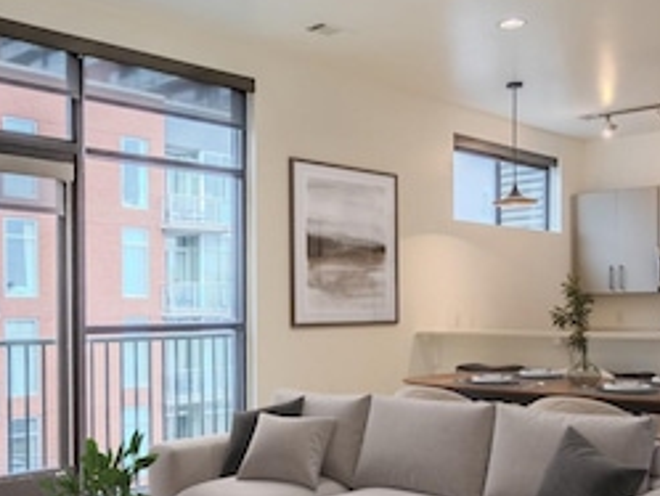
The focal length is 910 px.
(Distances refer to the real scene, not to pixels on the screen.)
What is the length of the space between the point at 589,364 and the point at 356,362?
1626 millimetres

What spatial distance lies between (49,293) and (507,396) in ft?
8.74

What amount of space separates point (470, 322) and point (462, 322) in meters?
0.13

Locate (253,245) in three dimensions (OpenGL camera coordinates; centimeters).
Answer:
(-51, 1, -596)

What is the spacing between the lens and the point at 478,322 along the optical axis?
7.98 meters

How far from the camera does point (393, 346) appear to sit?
7.06m

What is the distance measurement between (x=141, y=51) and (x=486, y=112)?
12.0ft

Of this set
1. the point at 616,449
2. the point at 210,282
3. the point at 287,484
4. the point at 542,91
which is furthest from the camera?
the point at 542,91

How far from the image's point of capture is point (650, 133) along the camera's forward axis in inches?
357

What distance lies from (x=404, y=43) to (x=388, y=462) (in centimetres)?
325

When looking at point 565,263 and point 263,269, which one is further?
point 565,263

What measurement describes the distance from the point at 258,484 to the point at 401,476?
0.60 metres

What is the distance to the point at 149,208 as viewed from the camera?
5.56 metres

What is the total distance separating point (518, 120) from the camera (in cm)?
843

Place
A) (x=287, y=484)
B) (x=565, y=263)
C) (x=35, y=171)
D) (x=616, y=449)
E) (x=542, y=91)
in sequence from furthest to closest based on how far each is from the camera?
(x=565, y=263), (x=542, y=91), (x=35, y=171), (x=287, y=484), (x=616, y=449)

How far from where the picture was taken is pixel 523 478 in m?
3.34

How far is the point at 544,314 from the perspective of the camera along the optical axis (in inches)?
345

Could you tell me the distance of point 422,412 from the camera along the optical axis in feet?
12.4

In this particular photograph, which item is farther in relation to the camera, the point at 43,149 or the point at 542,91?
the point at 542,91

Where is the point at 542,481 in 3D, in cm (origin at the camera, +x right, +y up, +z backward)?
(75, -84, -325)

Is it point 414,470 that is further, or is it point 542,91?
point 542,91

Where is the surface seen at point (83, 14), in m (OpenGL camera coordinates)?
(-1.37, 1.27, -5.16)

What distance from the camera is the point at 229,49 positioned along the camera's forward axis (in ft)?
19.5
